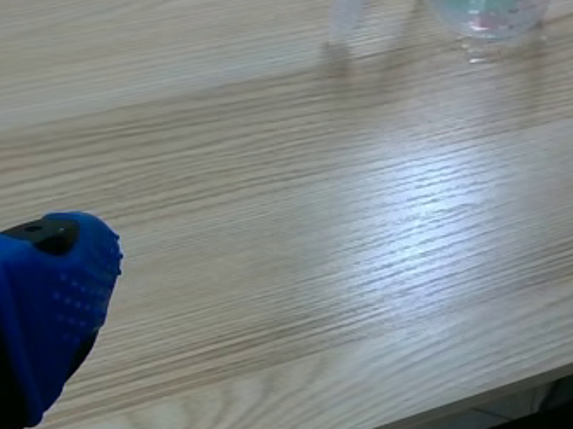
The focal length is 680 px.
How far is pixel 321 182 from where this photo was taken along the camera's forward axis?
1.097 ft

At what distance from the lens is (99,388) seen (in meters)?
0.280

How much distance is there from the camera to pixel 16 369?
0.093m

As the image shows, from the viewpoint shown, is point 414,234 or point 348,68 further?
point 348,68

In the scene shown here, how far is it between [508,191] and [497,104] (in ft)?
0.192

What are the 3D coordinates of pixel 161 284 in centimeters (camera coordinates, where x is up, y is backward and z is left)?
(-3.1, -30.5, 5.5)

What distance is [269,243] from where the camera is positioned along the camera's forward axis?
1.035ft

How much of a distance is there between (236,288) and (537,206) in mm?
148

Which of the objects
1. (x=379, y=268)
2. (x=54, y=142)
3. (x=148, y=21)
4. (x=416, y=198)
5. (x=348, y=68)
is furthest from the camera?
(x=148, y=21)

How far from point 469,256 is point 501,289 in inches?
0.82

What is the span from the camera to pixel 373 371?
278mm

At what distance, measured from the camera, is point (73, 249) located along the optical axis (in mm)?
100

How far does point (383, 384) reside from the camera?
0.901ft

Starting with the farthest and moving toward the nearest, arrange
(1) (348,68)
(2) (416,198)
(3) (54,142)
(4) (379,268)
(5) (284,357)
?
(1) (348,68)
(3) (54,142)
(2) (416,198)
(4) (379,268)
(5) (284,357)

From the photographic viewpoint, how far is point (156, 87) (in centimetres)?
37.5

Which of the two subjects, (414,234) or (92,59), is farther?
(92,59)

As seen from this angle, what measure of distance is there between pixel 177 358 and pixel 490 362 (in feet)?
0.426

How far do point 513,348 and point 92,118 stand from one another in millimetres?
239

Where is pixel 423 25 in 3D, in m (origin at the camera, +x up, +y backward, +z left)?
(0.112, -0.398, -0.081)

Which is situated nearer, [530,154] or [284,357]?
[284,357]

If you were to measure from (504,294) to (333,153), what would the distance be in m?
0.110

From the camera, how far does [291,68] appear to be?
0.380 m

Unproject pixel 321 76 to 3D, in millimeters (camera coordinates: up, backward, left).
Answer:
(76, -376, -19)
